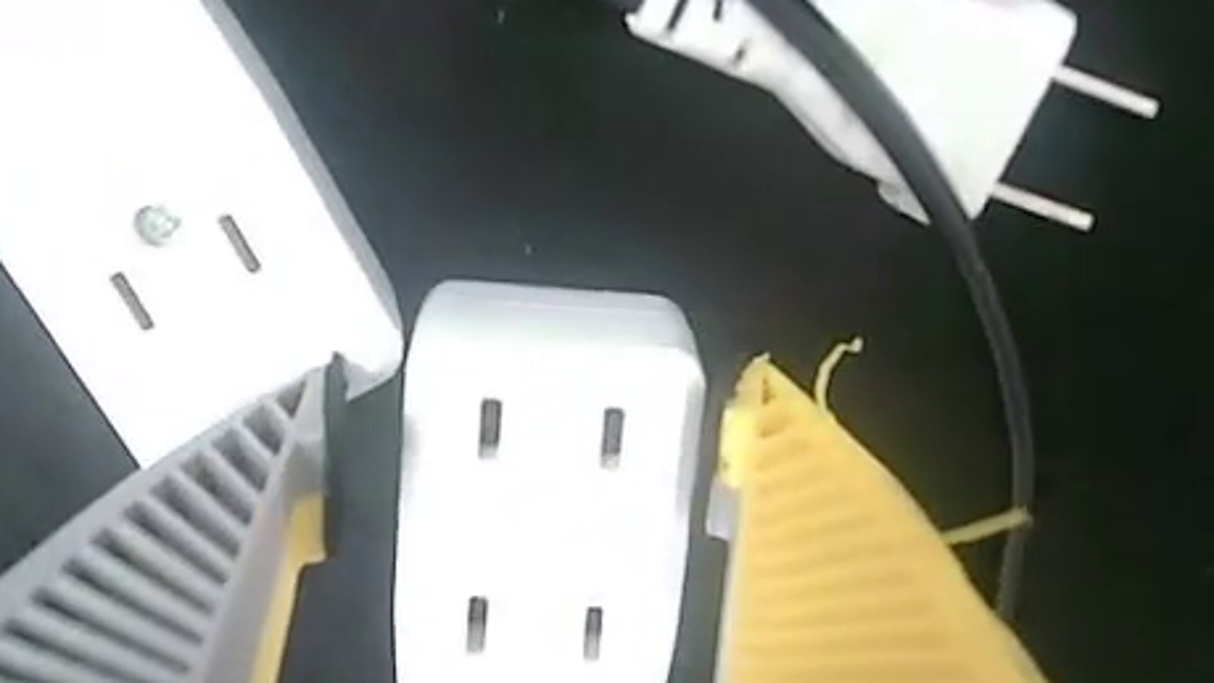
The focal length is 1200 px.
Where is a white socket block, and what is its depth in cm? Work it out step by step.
Location: (550, 410)
Edges: (399, 527), (683, 548)
Size in the image = √((683 - 399)² + (548 - 527)²) = 285 px
Actual size ≈ 2.8 cm
Depth = focal length × actual size / size in the image = 1200 × 2.8 / 285 = 11.8 cm
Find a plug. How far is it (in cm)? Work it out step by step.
Location: (141, 178)
Edges: (0, 258), (281, 90)
Size in the image = √((281 - 0)² + (258 - 90)²) = 327 px
Actual size ≈ 3.2 cm
Depth = focal length × actual size / size in the image = 1200 × 3.2 / 327 = 11.7 cm
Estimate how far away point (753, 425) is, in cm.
11.4
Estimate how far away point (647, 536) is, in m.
0.12
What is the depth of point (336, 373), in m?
0.12
